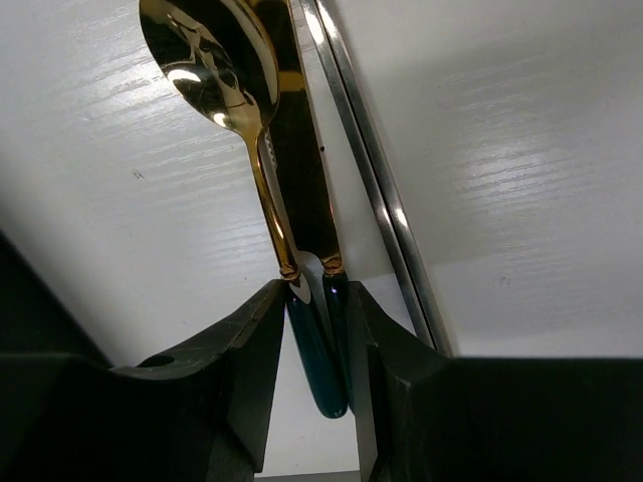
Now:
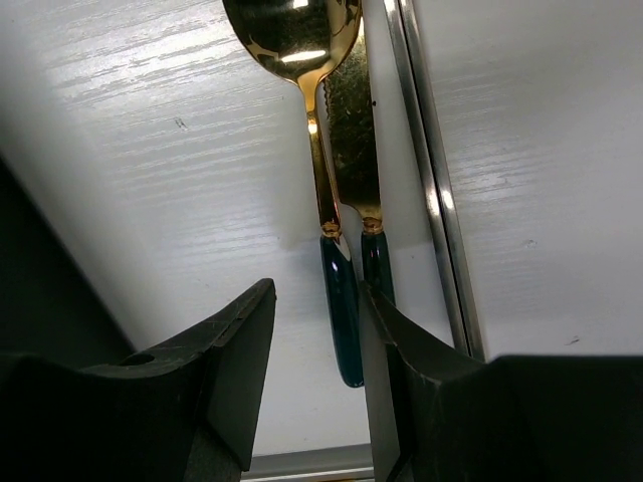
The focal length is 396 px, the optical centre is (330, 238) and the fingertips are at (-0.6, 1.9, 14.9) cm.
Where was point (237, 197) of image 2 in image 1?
[200, 241]
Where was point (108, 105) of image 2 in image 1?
[70, 162]
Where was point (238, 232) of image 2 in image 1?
[206, 273]
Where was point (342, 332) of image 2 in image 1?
[313, 366]
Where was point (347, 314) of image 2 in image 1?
[315, 348]
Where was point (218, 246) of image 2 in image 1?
[188, 286]
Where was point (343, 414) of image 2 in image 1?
[327, 442]
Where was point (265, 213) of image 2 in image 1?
[230, 255]
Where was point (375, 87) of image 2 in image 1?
[320, 133]
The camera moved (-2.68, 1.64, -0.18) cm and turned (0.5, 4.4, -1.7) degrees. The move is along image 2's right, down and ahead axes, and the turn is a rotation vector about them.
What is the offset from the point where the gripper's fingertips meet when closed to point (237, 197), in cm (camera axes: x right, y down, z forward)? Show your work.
Same point in image 1: (200, 241)
Lens distortion: small
Without the rotation = (200, 241) rotated by (-0.5, -4.4, 1.7) degrees = (165, 240)
Disparity in x = 165 - 237 = -72 px
Pixels from centre = 165 - 330 = -165 px
Depth = (focal length × move right - pixels from centre × move ahead) / disparity = (396 × (-2.68) - (-165) × (-0.18)) / (-72) = (-1061.28 - 29.7) / (-72) = -1090.98 / (-72) = 15.2 cm
Right of the camera = (x - centre x) × depth / focal length = (237 - 330) × 15.2 / 396 = -3.6 cm
Down from the camera = (y - centre y) × depth / focal length = (197 - 238) × 15.2 / 396 = -1.6 cm
From the fingertips = (right, down, depth) - fingertips = (-3.6, -1.6, 15.2) - (-0.6, 1.9, 14.9) = (-3.0, -3.5, 0.3) cm
Between the fingers? no
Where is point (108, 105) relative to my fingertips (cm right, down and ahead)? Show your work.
Same point in image 1: (70, 162)
Lens distortion: small
Without the rotation = (70, 162) rotated by (-0.5, -4.4, 1.7) degrees = (27, 153)
Disparity in x = 27 - 108 = -81 px
Pixels from centre = 27 - 330 = -303 px
Depth = (focal length × move right - pixels from centre × move ahead) / disparity = (396 × (-2.68) - (-303) × (-0.18)) / (-81) = (-1061.28 - 54.54) / (-81) = -1115.82 / (-81) = 13.8 cm
Right of the camera = (x - centre x) × depth / focal length = (108 - 330) × 13.8 / 396 = -7.7 cm
Down from the camera = (y - centre y) × depth / focal length = (105 - 238) × 13.8 / 396 = -4.6 cm
From the fingertips = (right, down, depth) - fingertips = (-7.7, -4.6, 13.8) - (-0.6, 1.9, 14.9) = (-7.1, -6.5, -1.1) cm
Between the fingers? no
